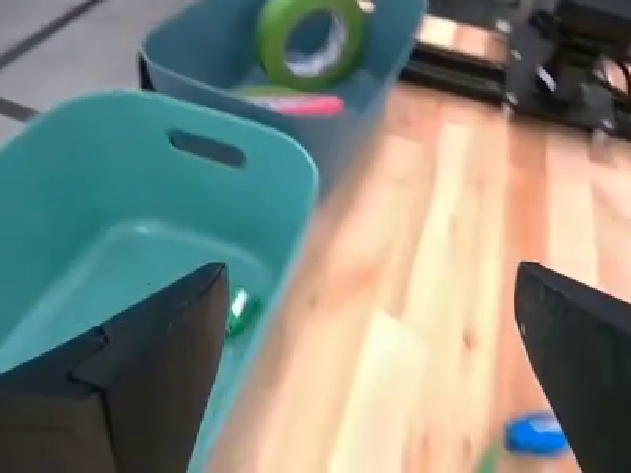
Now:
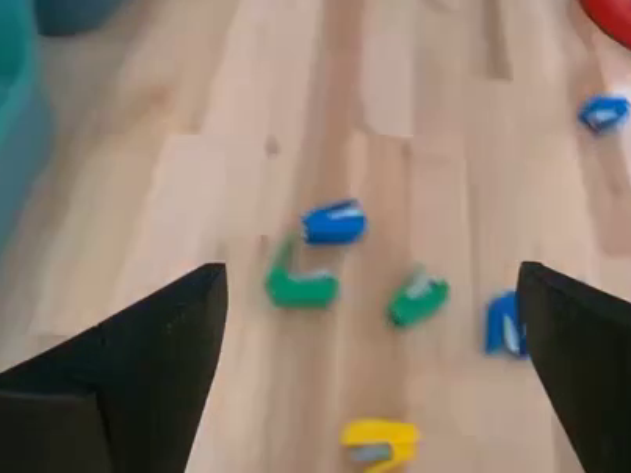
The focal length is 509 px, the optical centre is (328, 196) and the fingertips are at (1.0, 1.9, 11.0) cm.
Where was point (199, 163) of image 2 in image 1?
[402, 349]
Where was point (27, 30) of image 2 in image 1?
[305, 224]
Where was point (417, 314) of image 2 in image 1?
out of view
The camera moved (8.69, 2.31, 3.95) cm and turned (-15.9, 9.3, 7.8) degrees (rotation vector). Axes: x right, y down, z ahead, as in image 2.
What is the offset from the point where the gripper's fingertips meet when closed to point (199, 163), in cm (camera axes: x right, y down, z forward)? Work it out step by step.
In image 1: (402, 349)
Lens distortion: small
Corrected for the turn = (402, 349) rotated by (15.9, -9.3, -7.8) degrees = (327, 197)
Shift in x = 327 - 199 = 128 px
Pixels from centre = 327 - 328 = -1 px
Depth = (focal length · move right - pixels from centre · move ahead) / shift = (509 · 8.69 - (-1) · 3.95) / 128 = (4423.21 - (-3.95)) / 128 = 4427.16 / 128 = 34.6 cm
Right of the camera = (x - centre x) · depth / focal length = (199 - 328) · 34.6 / 509 = -8.8 cm
Down from the camera = (y - centre y) · depth / focal length = (163 - 196) · 34.6 / 509 = -2.2 cm
Offset = (right, down, depth) - fingertips = (-8.8, -2.2, 34.6) - (1.0, 1.9, 11.0) = (-9.8, -4.1, 23.6) cm
Between the fingers? no
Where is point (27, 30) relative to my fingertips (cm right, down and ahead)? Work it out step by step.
In image 1: (305, 224)
Lens distortion: small
Corrected for the turn = (305, 224) rotated by (15.9, -9.3, -7.8) degrees = (213, 89)
Shift in x = 213 - 27 = 186 px
Pixels from centre = 213 - 328 = -115 px
Depth = (focal length · move right - pixels from centre · move ahead) / shift = (509 · 8.69 - (-115) · 3.95) / 186 = (4423.21 - (-454.25)) / 186 = 4877.46 / 186 = 26.2 cm
Right of the camera ≈ -15.7 cm
Down from the camera ≈ -8.6 cm
Offset = (right, down, depth) - fingertips = (-15.7, -8.6, 26.2) - (1.0, 1.9, 11.0) = (-16.7, -10.5, 15.2) cm
Between the fingers? no
